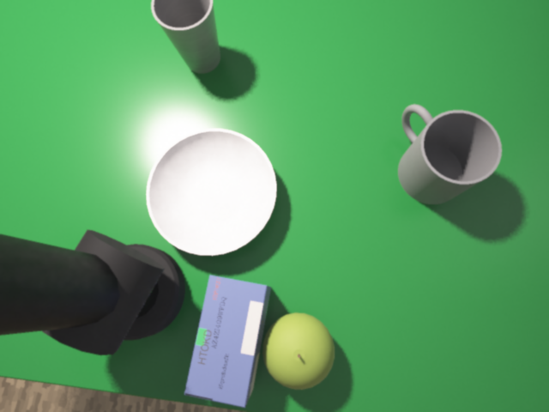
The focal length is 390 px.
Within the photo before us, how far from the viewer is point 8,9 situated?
0.611 m

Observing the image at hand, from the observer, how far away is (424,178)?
446mm

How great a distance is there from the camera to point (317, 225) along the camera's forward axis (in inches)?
20.09

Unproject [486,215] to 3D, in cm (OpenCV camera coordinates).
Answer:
(27.6, 1.2, 50.2)

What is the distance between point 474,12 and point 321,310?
485 mm

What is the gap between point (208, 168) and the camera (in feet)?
1.741

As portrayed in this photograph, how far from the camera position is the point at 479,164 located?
466 millimetres

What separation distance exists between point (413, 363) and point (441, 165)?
255 mm

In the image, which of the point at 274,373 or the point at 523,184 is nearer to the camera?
the point at 274,373

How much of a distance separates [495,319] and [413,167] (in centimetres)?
21.3

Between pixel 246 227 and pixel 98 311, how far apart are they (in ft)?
0.686

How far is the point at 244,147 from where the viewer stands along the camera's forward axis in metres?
0.509

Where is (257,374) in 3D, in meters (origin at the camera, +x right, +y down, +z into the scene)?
(-0.020, 0.206, 0.473)

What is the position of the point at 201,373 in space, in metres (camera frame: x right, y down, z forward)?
(-0.076, 0.175, 0.402)

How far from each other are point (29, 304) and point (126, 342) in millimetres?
263

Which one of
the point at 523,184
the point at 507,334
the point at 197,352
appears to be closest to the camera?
the point at 197,352

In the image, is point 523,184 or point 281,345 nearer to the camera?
point 281,345

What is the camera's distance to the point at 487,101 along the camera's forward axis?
0.537m

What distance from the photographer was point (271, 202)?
1.574 ft

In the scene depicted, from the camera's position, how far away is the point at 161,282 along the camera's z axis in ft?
1.538

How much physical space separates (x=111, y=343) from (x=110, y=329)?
0.69 inches

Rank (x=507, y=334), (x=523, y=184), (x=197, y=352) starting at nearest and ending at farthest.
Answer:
(x=197, y=352), (x=507, y=334), (x=523, y=184)

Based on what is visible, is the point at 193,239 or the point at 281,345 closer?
the point at 281,345
